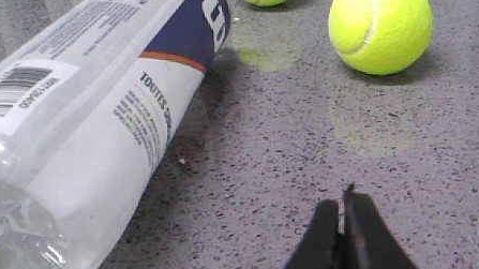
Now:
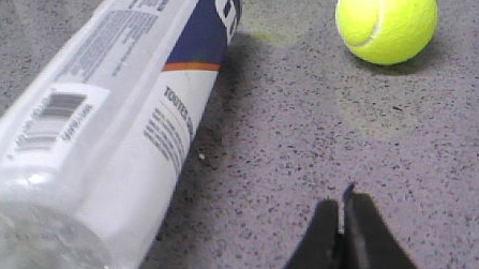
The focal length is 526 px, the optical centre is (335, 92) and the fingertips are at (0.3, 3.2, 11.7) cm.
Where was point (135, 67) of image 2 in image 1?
[110, 49]
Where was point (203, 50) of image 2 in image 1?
[186, 46]
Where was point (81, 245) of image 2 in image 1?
[34, 230]
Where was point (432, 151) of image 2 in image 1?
[431, 154]
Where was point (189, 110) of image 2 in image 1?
[168, 101]
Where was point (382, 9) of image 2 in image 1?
[375, 12]
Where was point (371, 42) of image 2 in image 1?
[364, 47]
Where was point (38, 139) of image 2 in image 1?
out of view
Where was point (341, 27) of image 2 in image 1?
[334, 36]
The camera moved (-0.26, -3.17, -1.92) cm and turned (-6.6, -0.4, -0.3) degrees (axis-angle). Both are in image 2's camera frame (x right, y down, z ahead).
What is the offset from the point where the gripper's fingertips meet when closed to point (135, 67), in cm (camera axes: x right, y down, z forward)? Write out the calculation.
In image 1: (110, 49)
Lens distortion: small
Corrected for the turn = (110, 49) rotated by (6.6, 0.4, 0.3) degrees = (111, -14)
Shift in y = -14 − 67 = -81 px
Pixels from centre = -14 − 92 = -106 px
Depth = (focal length × move down − pixels from centre × move ahead) / shift = (526 × (-3.17) − (-106) × (-1.92)) / (-81) = (-1667.42 − 203.52) / (-81) = -1870.94 / (-81) = 23.1 cm
Right of the camera = (x − centre x) × depth / focal length = (135 − 335) × 23.1 / 526 = -8.8 cm
Down from the camera = (y − centre y) × depth / focal length = (67 − 92) × 23.1 / 526 = -1.1 cm
Offset = (right, down, depth) − fingertips = (-8.8, -1.1, 23.1) − (0.3, 3.2, 11.7) = (-9.1, -4.3, 11.4) cm
Would the fingertips close on that exact spot? no
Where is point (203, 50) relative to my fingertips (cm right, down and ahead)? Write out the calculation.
In image 1: (186, 46)
Lens distortion: small
Corrected for the turn = (186, 46) rotated by (6.6, 0.4, 0.3) degrees = (188, -17)
Shift in y = -17 − 50 = -67 px
Pixels from centre = -17 − 92 = -109 px
Depth = (focal length × move down − pixels from centre × move ahead) / shift = (526 × (-3.17) − (-109) × (-1.92)) / (-67) = (-1667.42 − 209.28) / (-67) = -1876.7 / (-67) = 28.0 cm
Right of the camera = (x − centre x) × depth / focal length = (203 − 335) × 28.0 / 526 = -7.0 cm
Down from the camera = (y − centre y) × depth / focal length = (50 − 92) × 28.0 / 526 = -2.2 cm
Offset = (right, down, depth) − fingertips = (-7.0, -2.2, 28.0) − (0.3, 3.2, 11.7) = (-7.3, -5.4, 16.3) cm
Would the fingertips close on that exact spot? no
